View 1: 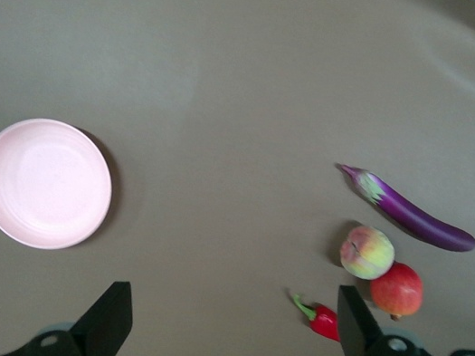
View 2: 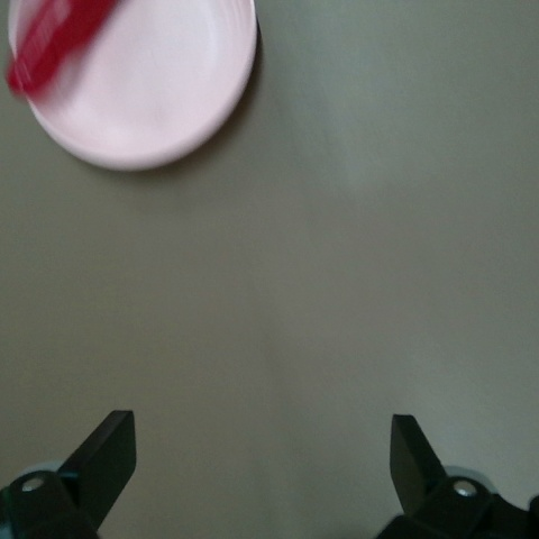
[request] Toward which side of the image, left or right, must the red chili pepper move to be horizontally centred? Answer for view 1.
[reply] left
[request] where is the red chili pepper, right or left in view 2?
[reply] left
